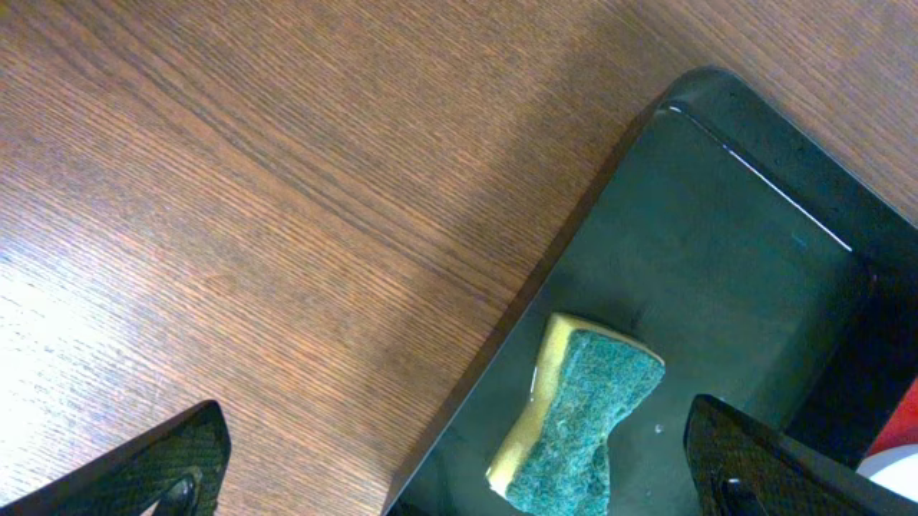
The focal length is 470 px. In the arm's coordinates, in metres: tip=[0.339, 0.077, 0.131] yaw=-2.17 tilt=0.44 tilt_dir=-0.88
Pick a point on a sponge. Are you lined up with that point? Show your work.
Sponge: pixel (581, 417)
Where the gripper would land: (422, 316)
Error right in the image ≈ 0.074 m
Error up in the image ≈ -0.044 m
Image right, in the arm's axes = (cos(yaw), sin(yaw)) = (cos(-2.17), sin(-2.17)) = (-0.564, -0.826)
Image up, in the arm's axes = (-sin(yaw), cos(yaw)) = (0.826, -0.564)
Move = error right · image right + error up · image up = 0.074 · (-0.564, -0.826) + (-0.044) · (0.826, -0.564) = (-0.078, -0.036) m
New position = tip + move = (0.339, 0.077) + (-0.078, -0.036) = (0.261, 0.041) m
Length of the move = √((-0.078)² + (-0.036)²) = 0.086 m
Lined up (within 0.02 m)? 0.086 ≥ 0.02, so no
